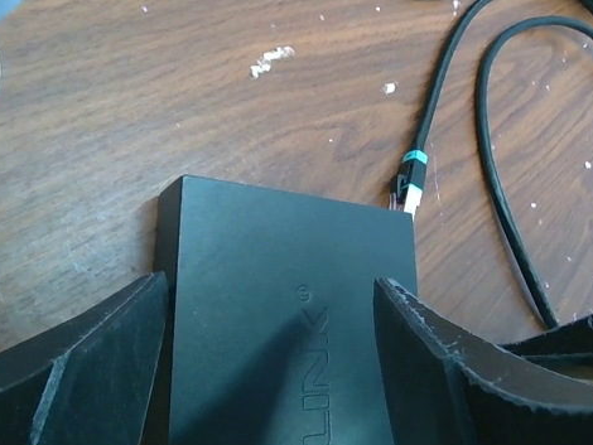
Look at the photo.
From where the picture was taken, the spot at pixel x=411, y=245 is about 0.200 m away.
The spot at pixel x=110, y=4 lies at roughly 0.181 m from the camera.
The spot at pixel x=107, y=241 appears at a camera distance of 0.164 m.
The spot at pixel x=574, y=318 sits deeper in the scene than the spot at pixel x=316, y=412, by 0.129 m.
The Euclidean distance from the spot at pixel x=107, y=241 to the spot at pixel x=316, y=412 measures 0.089 m.
